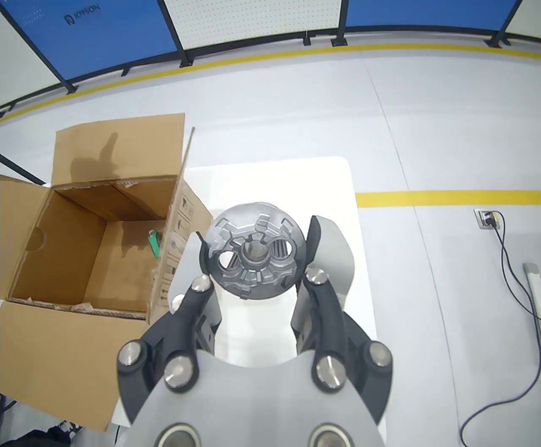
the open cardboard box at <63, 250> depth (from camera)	16.8 inches
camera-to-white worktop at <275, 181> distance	19.9 inches
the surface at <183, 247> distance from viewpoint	14.2 inches
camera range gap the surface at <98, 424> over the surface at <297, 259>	3.8 inches
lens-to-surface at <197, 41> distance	69.4 inches
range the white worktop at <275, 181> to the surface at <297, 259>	16.5 inches
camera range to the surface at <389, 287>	36.2 inches
